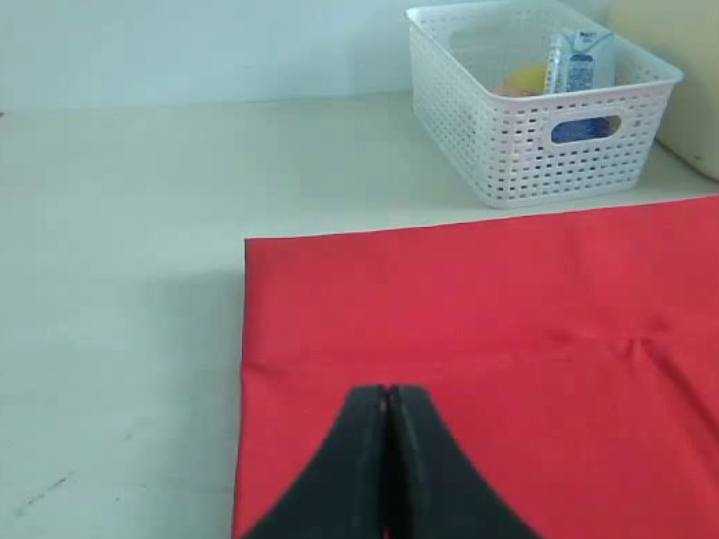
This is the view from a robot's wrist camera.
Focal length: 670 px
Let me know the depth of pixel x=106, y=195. 0.520m
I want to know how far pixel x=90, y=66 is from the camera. 0.624m
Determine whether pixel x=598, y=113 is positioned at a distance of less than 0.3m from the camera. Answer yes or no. no
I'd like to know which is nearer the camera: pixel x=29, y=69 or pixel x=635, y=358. pixel x=635, y=358
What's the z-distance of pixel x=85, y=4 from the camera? 0.591m
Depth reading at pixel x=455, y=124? 0.516m
